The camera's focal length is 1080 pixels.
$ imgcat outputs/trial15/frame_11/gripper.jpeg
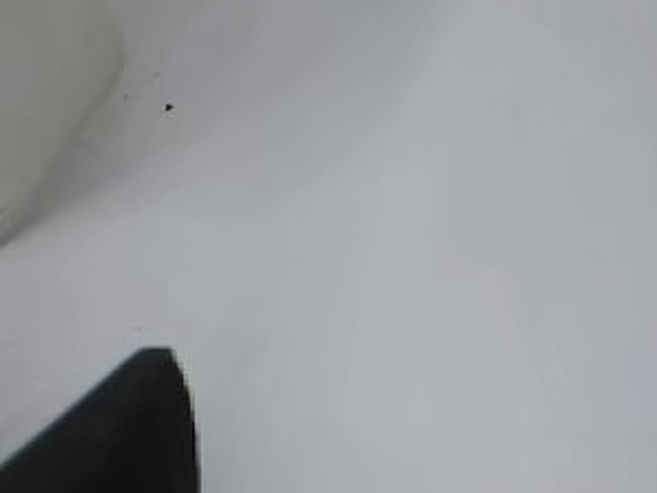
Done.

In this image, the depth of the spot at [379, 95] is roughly 44 cm.
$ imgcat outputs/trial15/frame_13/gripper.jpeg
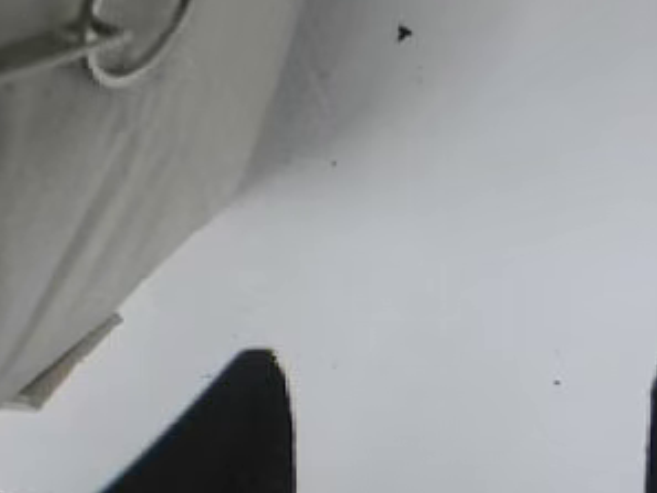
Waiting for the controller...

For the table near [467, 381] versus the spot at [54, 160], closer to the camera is the spot at [54, 160].
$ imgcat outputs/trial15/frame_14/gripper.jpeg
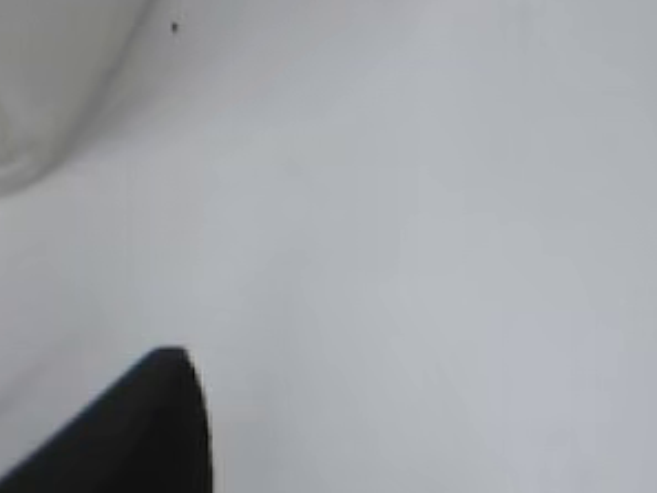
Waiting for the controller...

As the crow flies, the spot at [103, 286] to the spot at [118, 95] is 8 cm.
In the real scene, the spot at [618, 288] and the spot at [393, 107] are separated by 11 cm, point to point.
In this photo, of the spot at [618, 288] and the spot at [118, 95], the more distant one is the spot at [118, 95].
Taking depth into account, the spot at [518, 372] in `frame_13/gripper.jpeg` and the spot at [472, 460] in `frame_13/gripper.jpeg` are 3 cm apart.
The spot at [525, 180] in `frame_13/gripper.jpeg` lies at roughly 22 cm from the camera.
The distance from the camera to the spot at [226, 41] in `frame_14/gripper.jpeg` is 45 cm.
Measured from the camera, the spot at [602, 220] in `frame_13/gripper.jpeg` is 22 cm away.
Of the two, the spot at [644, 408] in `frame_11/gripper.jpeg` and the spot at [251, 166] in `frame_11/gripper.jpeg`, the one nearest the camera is the spot at [644, 408] in `frame_11/gripper.jpeg`.
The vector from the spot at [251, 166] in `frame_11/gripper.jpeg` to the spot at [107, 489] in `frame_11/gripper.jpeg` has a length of 33 cm.
